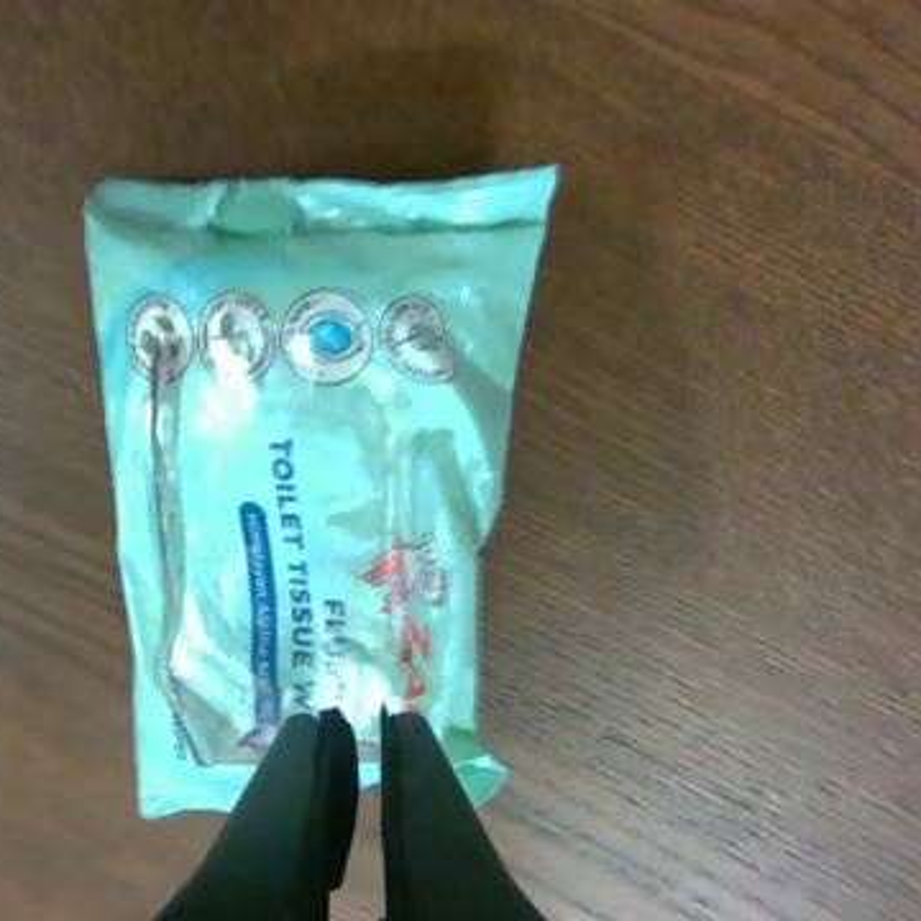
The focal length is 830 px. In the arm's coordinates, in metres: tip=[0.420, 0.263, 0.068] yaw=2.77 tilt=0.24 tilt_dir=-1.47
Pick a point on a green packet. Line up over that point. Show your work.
Green packet: pixel (313, 298)
Spot straight below the gripper: (371, 623)
Error right in the image ~ -0.009 m
Error up in the image ~ 0.051 m
Image right, in the arm's axes = (cos(yaw), sin(yaw)) = (cos(2.77), sin(2.77)) = (-0.932, 0.363)
Image up, in the arm's axes = (-sin(yaw), cos(yaw)) = (-0.363, -0.932)
Move = error right * image right + error up * image up = -0.009 * (-0.932, 0.363) + 0.051 * (-0.363, -0.932) = (-0.010, -0.051) m
Goal = tip + move = (0.420, 0.263) + (-0.010, -0.051) = (0.410, 0.212) m
Length of the move = sqrt((-0.010)**2 + (-0.051)**2) = 0.052 m
Lined up before moving (within 0.02 m)? 0.052 >= 0.02, so no
